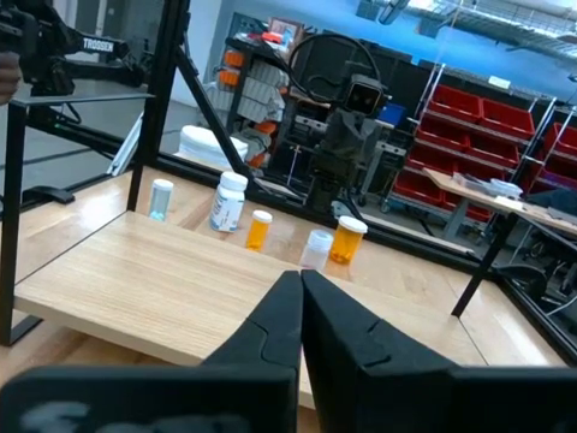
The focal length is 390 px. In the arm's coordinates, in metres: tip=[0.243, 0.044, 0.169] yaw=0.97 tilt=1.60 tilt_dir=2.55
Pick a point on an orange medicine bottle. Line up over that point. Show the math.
Orange medicine bottle: pixel (262, 217)
Where the gripper would land: below the picture
Error right in the picture ~ 0.023 m
Error up in the picture ~ 0.399 m
Picture right, in the arm's axes = (cos(yaw), sin(yaw)) = (cos(0.97), sin(0.97)) = (0.565, 0.825)
Picture up, in the arm's axes = (-sin(yaw), cos(yaw)) = (-0.825, 0.565)
Move = error right * picture right + error up * picture up = 0.023 * (0.565, 0.825) + 0.399 * (-0.825, 0.565) = (-0.316, 0.244) m
Target = tip + move = (0.243, 0.044) + (-0.316, 0.244) = (-0.073, 0.288) m
Length of the move = sqrt((-0.316)**2 + 0.244**2) = 0.399 m
Lined up before moving (within 0.02 m)? 0.399 >= 0.02, so no
